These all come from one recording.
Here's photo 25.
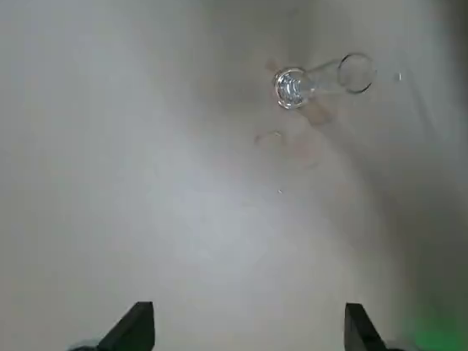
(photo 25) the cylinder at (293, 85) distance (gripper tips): 390 millimeters
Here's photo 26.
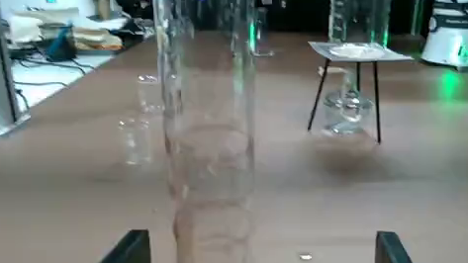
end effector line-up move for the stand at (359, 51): 107 millimeters to the right; 85 millimeters up
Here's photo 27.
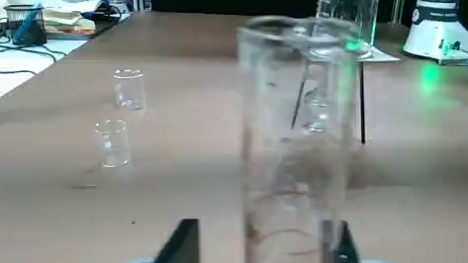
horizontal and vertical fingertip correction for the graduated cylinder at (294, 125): 11 millimeters to the right; 51 millimeters up
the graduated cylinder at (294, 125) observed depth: 119 millimeters
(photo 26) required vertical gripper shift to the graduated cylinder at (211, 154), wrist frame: 40 millimeters up
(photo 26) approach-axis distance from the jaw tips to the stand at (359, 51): 418 millimeters
